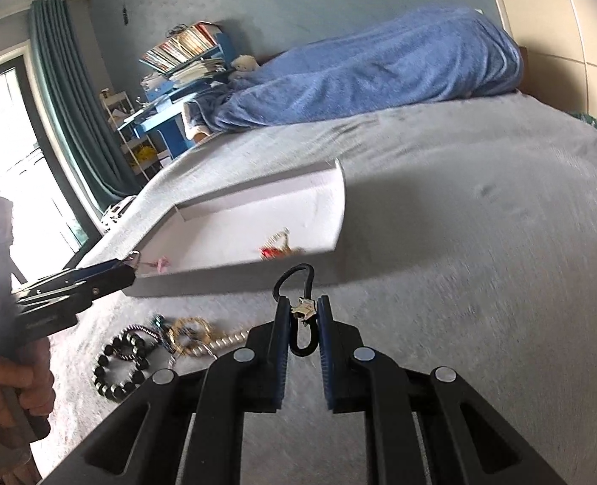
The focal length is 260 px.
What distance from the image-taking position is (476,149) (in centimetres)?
33.0

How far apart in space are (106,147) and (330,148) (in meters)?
2.023

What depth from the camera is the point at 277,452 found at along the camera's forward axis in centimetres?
11.4

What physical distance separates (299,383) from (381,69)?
0.955 m

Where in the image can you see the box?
(236, 267)

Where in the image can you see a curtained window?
[15,142]

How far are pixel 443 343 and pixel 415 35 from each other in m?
1.019

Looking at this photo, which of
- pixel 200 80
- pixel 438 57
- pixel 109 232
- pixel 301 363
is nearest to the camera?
pixel 301 363

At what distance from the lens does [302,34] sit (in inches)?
50.85

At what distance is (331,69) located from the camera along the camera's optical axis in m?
0.804

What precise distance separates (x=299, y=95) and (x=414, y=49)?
18.49 inches

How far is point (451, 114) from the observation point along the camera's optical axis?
0.509m

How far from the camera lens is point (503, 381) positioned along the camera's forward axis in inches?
3.91

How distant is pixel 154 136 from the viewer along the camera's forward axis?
1.897 meters

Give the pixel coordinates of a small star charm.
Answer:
[302, 306]

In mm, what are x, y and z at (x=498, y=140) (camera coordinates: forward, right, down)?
(333, 349, -178)

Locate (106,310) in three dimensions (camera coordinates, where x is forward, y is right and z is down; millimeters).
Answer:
(291, -275, 97)

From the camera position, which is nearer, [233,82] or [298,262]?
[298,262]

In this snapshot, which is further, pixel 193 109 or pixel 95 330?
pixel 193 109

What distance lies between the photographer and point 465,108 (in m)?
0.530
